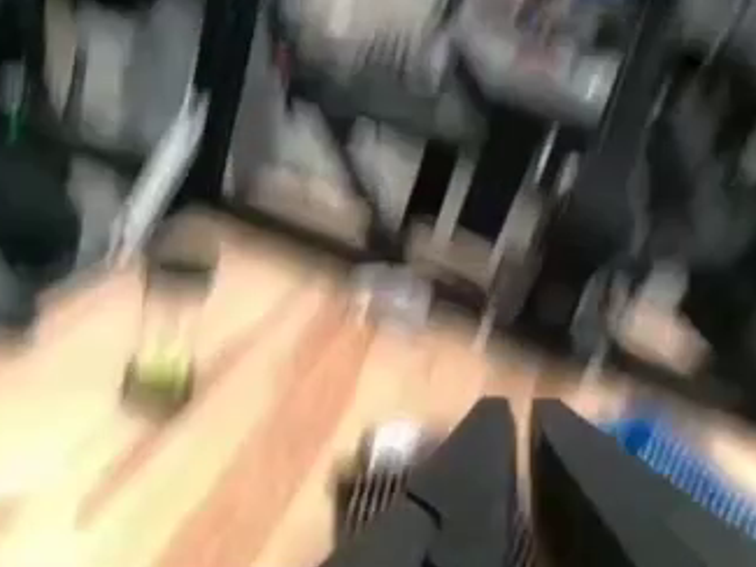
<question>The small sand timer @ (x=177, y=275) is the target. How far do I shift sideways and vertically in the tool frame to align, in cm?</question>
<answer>left: 17.9, down: 9.2</answer>
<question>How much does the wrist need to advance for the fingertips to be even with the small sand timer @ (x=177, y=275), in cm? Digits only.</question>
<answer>34.5</answer>
